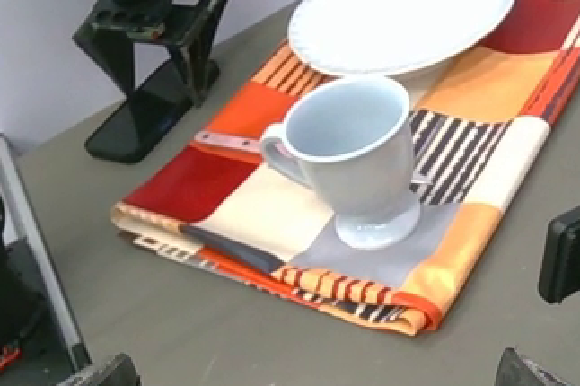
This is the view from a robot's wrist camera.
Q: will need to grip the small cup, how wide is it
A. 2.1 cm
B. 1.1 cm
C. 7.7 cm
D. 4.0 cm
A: C.
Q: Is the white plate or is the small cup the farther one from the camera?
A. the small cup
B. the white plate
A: B.
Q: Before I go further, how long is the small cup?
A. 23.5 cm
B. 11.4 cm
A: B.
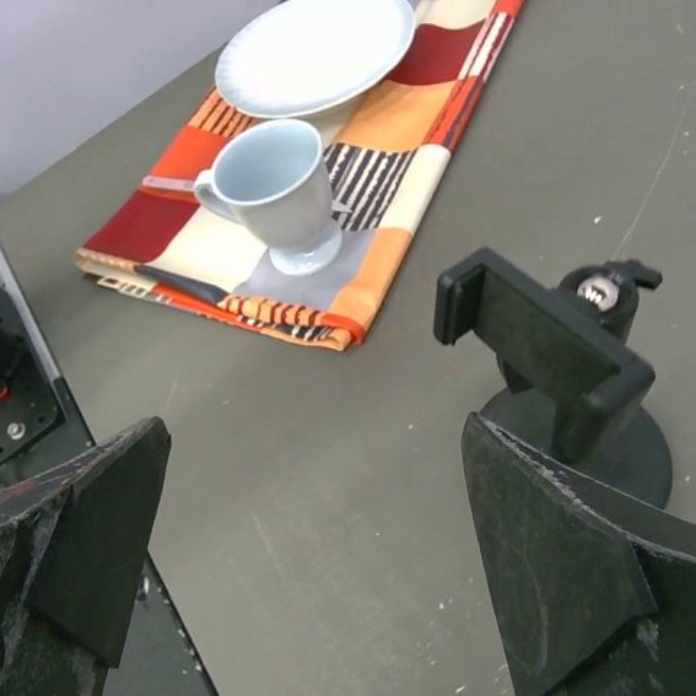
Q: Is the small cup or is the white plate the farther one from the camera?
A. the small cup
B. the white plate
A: B.
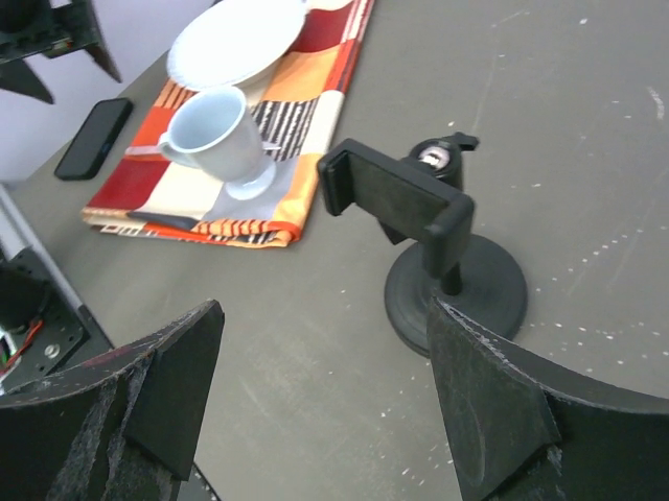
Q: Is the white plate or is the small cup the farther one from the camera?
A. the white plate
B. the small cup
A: A.
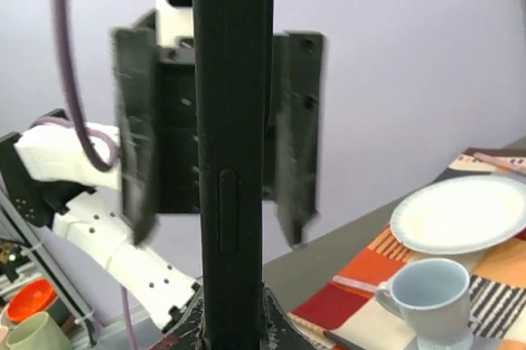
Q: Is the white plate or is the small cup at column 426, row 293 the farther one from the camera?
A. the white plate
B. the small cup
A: A.
